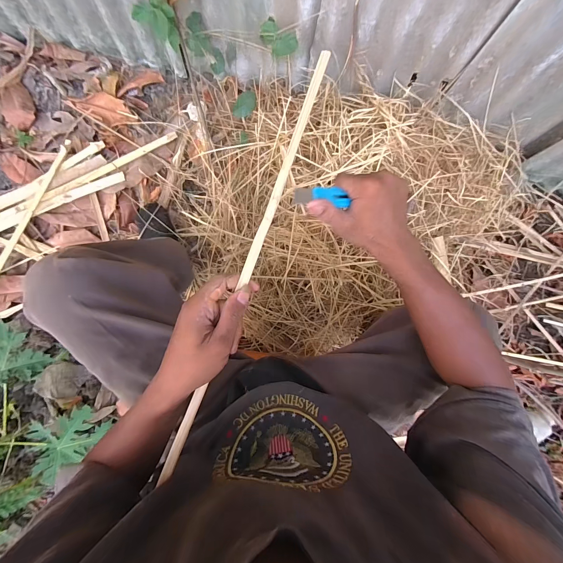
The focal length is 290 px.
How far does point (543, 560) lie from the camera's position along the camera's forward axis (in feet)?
0.67

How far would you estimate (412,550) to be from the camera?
236mm

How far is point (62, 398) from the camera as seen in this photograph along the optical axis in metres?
0.69

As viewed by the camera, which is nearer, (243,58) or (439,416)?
(439,416)

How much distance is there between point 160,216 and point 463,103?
836 millimetres

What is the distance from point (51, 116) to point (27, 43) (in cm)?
22.6

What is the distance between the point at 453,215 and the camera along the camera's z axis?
0.73 m

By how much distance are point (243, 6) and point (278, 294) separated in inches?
26.73

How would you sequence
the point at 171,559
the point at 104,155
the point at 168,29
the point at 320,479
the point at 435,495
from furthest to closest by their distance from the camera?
the point at 104,155 → the point at 168,29 → the point at 320,479 → the point at 435,495 → the point at 171,559

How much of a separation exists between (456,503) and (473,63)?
2.789ft

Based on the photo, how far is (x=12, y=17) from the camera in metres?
0.81

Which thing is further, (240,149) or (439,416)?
(240,149)

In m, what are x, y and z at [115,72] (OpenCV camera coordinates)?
(-0.478, -0.601, 0.830)

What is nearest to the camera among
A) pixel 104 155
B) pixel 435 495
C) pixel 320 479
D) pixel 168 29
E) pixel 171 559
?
pixel 171 559

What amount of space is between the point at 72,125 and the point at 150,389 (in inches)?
34.96

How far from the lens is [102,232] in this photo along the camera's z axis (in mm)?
811

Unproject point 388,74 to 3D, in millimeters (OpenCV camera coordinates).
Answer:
(269, -521, 727)

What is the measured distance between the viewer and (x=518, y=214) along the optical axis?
0.87 meters

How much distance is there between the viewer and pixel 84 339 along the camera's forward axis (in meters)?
0.37

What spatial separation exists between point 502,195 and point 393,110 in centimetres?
37.6

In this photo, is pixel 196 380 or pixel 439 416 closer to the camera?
pixel 196 380

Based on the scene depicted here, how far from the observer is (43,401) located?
27.06 inches

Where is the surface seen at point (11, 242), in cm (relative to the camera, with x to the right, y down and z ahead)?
(-72.3, -10.6, 77.4)
